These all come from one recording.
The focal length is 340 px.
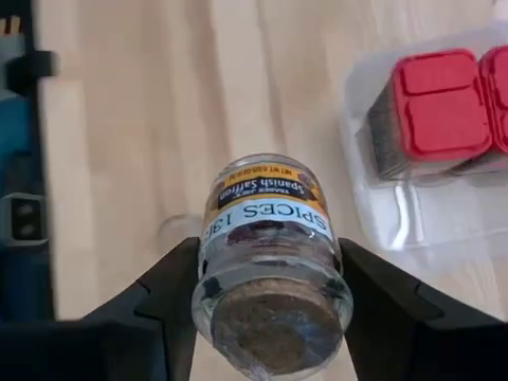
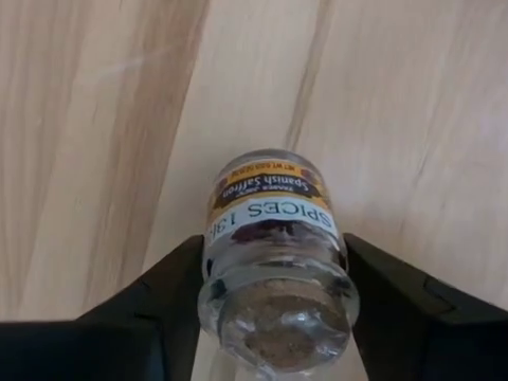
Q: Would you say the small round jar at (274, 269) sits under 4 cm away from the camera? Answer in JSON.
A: {"answer": false}
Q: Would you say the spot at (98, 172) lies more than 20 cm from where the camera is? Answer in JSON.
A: {"answer": false}
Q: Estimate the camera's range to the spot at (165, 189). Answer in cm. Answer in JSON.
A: {"answer_cm": 13.1}
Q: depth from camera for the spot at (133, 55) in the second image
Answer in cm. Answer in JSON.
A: {"answer_cm": 12.9}
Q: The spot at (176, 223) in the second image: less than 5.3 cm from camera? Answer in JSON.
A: {"answer": false}
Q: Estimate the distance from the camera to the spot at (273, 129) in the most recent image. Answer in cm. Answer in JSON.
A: {"answer_cm": 13.0}
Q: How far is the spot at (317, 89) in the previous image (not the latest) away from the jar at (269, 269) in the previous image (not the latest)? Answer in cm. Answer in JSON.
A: {"answer_cm": 25.5}
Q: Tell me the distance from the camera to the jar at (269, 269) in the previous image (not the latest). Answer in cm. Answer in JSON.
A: {"answer_cm": 7.3}
